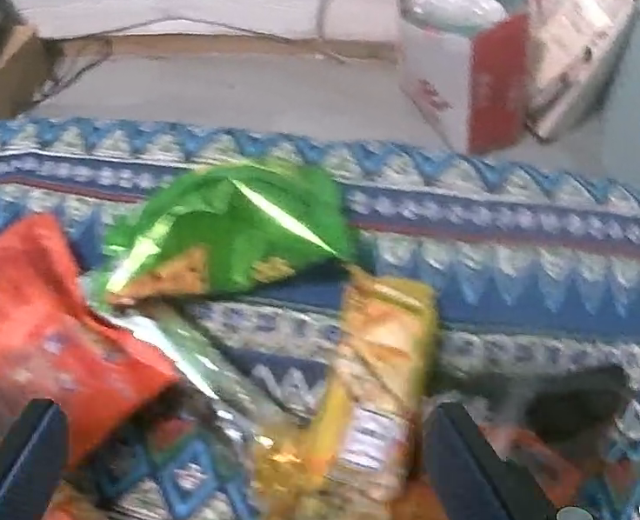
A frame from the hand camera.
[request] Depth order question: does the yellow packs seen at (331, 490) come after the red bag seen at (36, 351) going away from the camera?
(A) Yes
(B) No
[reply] B
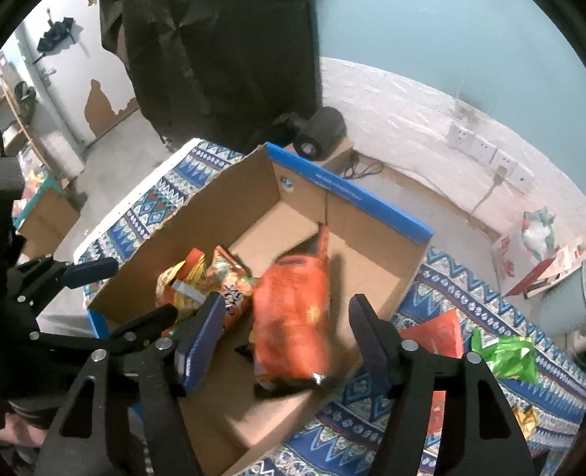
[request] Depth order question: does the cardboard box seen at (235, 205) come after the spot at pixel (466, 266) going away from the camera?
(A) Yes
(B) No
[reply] B
